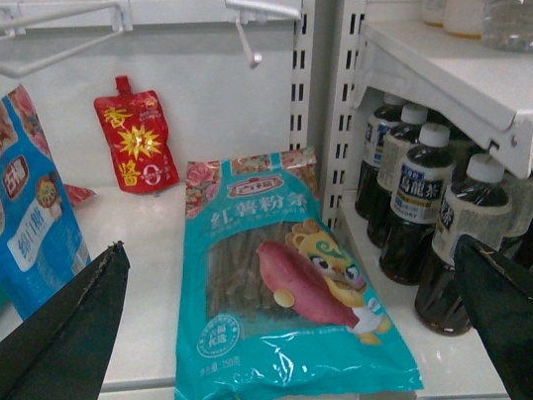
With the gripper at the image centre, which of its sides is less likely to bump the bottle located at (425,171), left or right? left
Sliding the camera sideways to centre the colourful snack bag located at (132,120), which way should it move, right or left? left
